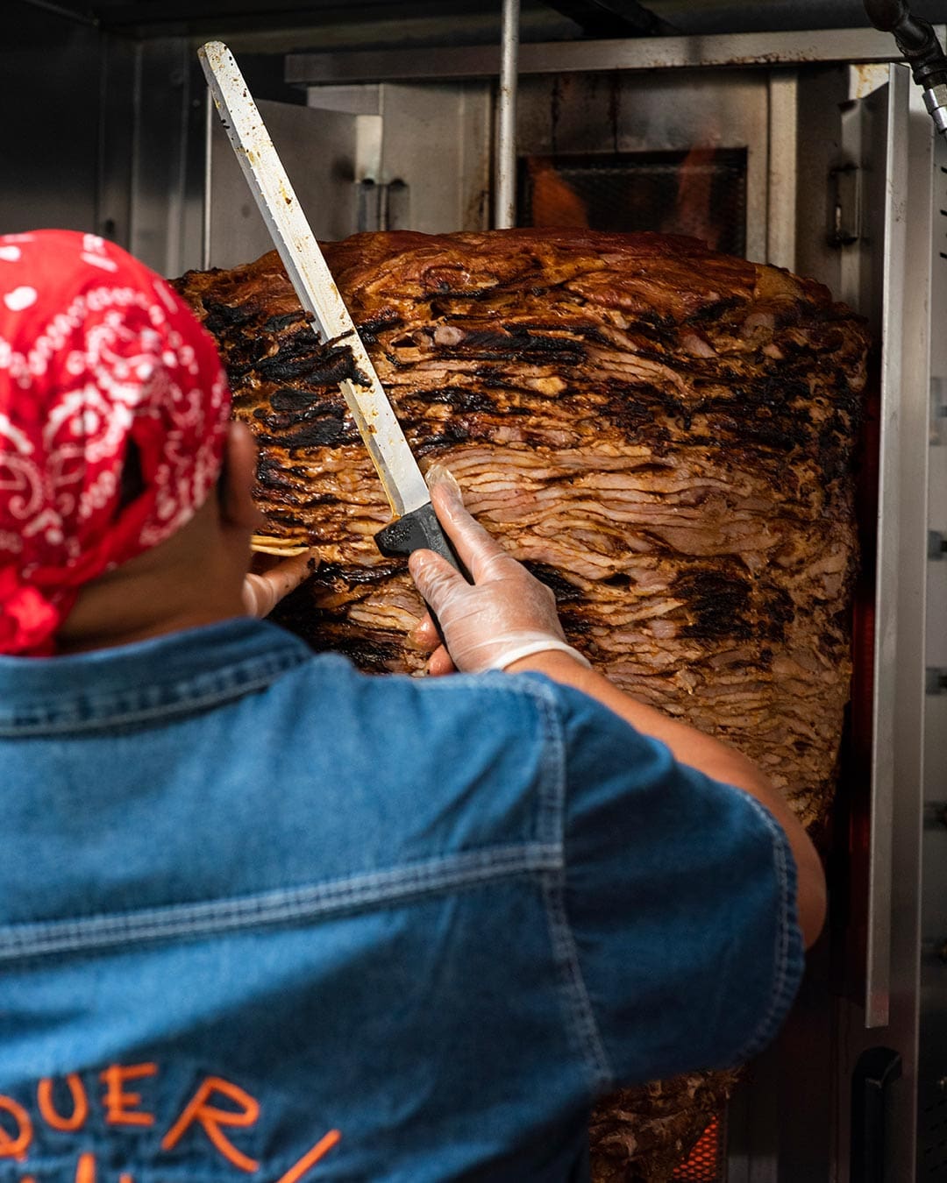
The range from the camera to the clear plastic glove at x=484, y=602 is 1.26 metres.
Weighing the long carving knife at x=325, y=311 against the denim jacket sleeve at x=672, y=904 for camera distance, the nearer is the denim jacket sleeve.
